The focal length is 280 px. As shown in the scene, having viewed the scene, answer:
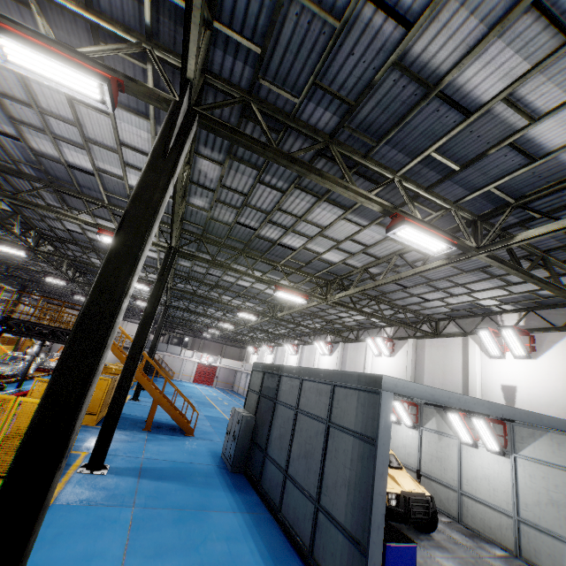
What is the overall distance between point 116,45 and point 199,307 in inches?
1029

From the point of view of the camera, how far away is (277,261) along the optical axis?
13562 millimetres

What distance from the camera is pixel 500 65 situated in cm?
439

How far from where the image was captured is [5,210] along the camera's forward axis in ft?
46.9

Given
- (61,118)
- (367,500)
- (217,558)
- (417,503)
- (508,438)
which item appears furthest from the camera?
(508,438)

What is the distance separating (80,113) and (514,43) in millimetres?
9000

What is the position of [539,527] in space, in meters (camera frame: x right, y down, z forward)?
(8.01, 7.63, 8.83)

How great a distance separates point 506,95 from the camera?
4750mm

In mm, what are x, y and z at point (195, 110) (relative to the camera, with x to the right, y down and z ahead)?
(-1504, -2970, 4887)

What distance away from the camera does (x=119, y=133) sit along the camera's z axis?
7477 mm

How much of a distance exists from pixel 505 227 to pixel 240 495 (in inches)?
466

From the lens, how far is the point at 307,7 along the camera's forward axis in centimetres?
413

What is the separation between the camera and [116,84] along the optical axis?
15.1 ft

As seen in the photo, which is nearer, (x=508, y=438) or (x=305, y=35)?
(x=305, y=35)

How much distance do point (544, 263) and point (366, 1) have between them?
889 centimetres

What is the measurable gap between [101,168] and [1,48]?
5384 millimetres

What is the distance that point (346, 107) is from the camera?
554 cm

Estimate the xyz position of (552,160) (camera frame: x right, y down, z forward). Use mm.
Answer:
(5442, -2475, 5719)

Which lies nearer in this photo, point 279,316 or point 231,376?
point 279,316

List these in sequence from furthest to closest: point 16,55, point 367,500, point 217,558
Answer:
point 217,558 > point 367,500 > point 16,55

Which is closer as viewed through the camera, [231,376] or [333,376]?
[333,376]

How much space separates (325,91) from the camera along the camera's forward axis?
5.25 m

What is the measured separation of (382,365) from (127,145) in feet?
62.8
